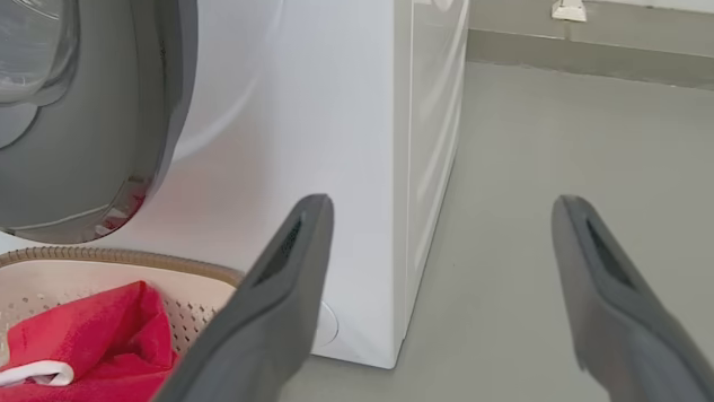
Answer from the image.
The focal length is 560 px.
Not the pixel distance, the real one: how far is the washing machine at (347, 52) from the surface at (698, 293), in millimetres? Just the number. Answer: 569
Work out how far the surface at (493, 157) is from the camera's viewpoint. Answer in millimetres. Just the number. Answer: 899
From the camera's viewpoint, is the surface at (645, 251) closer in than the surface at (226, 40)? Answer: no
what is distance of the washing machine at (347, 52) to the camera
Answer in millimetres. Just the number. Answer: 363
